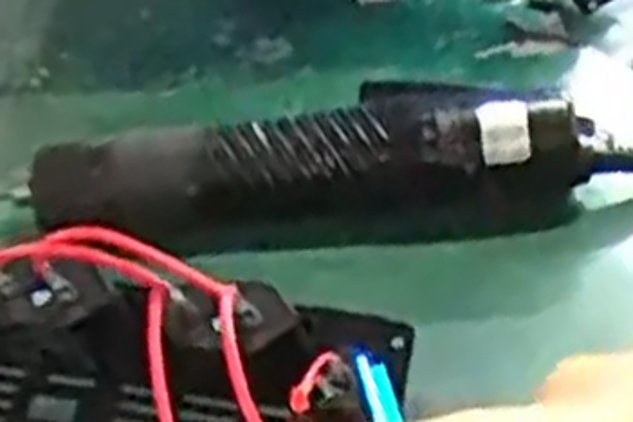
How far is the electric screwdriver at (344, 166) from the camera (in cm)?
47.0
